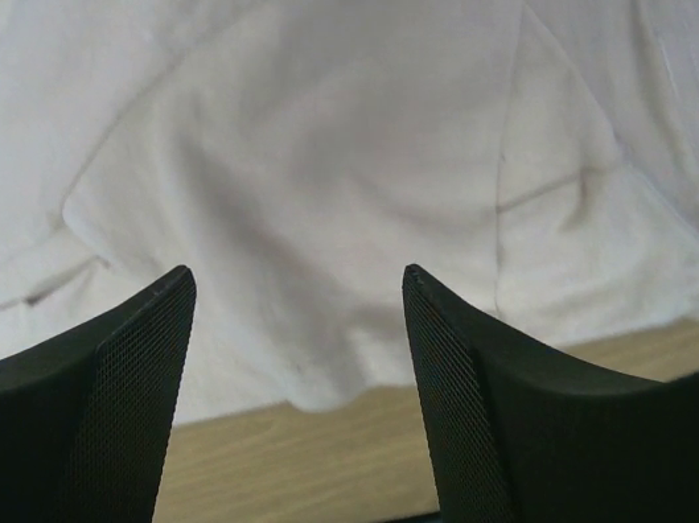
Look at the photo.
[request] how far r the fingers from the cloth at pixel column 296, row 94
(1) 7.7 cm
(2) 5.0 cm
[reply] 1
